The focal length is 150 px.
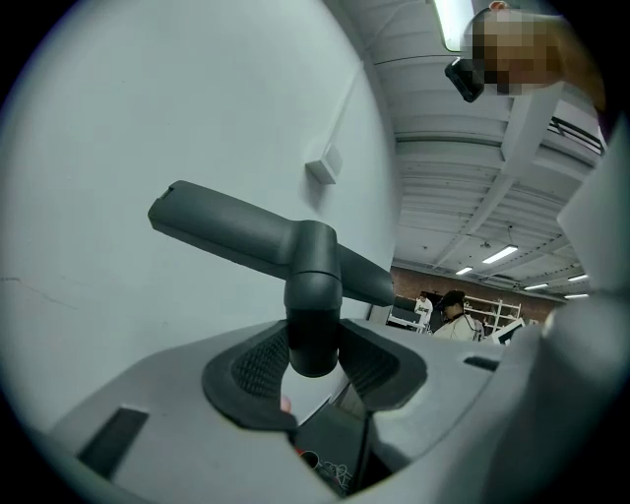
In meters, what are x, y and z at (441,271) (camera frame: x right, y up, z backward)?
(4.747, -0.785, -4.544)

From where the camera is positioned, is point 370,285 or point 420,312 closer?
point 370,285

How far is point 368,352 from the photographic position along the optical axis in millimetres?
65

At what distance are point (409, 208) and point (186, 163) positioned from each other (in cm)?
300.7

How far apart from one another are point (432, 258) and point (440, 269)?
958 mm

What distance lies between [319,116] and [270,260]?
420 mm

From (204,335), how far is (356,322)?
0.251 meters

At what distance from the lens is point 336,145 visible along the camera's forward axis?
39.6 centimetres

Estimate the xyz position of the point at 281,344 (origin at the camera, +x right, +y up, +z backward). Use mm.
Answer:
(-20, -56, -79)

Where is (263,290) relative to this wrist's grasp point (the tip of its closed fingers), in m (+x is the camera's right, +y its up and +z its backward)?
(-0.111, -0.029, -0.175)

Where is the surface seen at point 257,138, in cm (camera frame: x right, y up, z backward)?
(-9.7, 19.1, -20.9)

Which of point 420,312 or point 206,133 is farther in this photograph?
point 420,312

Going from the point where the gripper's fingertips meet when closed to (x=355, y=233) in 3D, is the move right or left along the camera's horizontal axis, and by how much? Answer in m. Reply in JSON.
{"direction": "right", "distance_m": 0.173}

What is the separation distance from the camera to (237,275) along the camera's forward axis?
234mm

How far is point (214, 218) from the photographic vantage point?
0.079 meters

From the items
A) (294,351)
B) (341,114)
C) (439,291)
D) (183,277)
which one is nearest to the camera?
(294,351)

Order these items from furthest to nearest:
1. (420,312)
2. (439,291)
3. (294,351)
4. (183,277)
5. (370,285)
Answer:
1. (439,291)
2. (420,312)
3. (183,277)
4. (370,285)
5. (294,351)

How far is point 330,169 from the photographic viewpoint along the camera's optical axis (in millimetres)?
320

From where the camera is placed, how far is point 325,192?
0.395 m

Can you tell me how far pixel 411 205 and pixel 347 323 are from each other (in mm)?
2883

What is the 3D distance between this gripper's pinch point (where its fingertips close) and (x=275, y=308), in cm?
24.4

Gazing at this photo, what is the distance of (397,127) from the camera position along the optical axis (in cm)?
109.7

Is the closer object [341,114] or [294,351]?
[294,351]

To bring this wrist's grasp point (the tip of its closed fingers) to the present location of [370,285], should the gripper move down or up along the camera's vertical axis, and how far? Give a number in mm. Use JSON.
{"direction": "up", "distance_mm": 21}

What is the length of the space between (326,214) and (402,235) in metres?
3.893

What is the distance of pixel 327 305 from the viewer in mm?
84

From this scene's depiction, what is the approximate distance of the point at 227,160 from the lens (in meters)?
0.184
